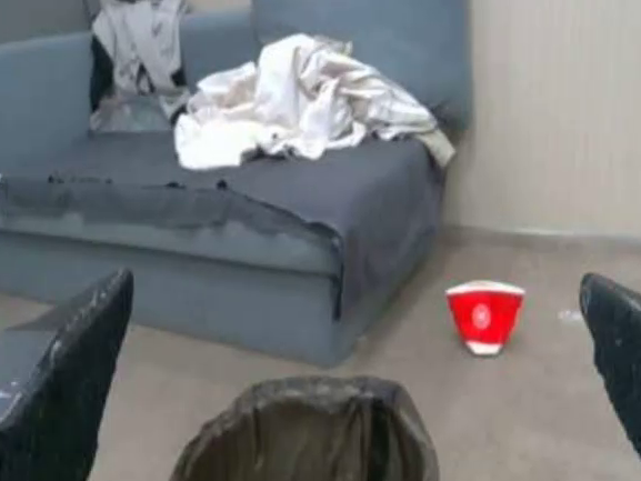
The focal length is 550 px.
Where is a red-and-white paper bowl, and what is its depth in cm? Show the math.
Location: (484, 316)
Endpoints: (452, 318), (519, 318)
Apparent size = 519 - 452 = 67 px
Actual size ≈ 13.2 cm
Depth = focal length × actual size / apparent size = 550 × 13.2 / 67 = 108.4 cm
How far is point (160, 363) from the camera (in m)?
1.278
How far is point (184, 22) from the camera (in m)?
1.785
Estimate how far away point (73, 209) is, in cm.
140.7
